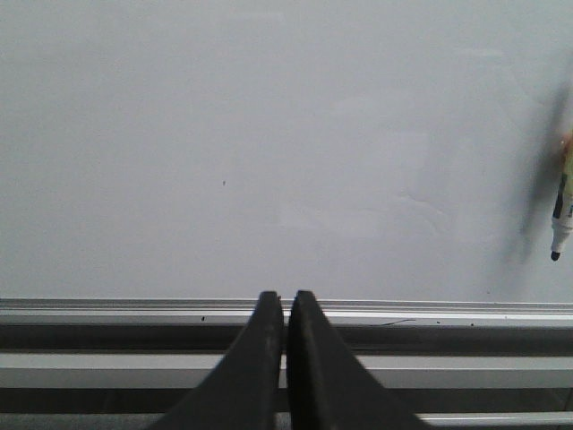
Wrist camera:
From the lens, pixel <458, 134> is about 26.5 centimeters away.
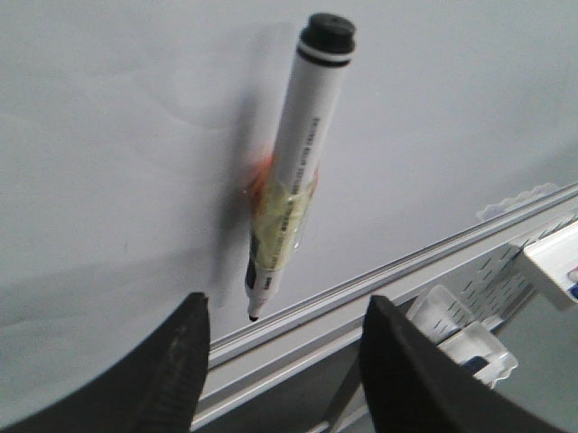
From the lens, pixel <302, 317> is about 26.9 centimeters away.
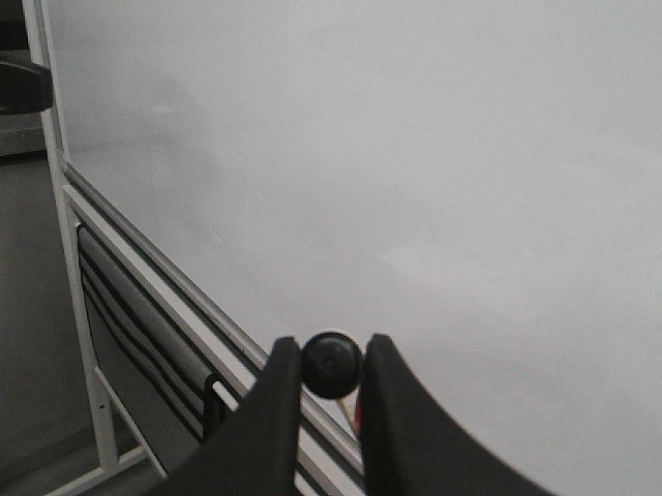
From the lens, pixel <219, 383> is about 52.9 centimeters away.
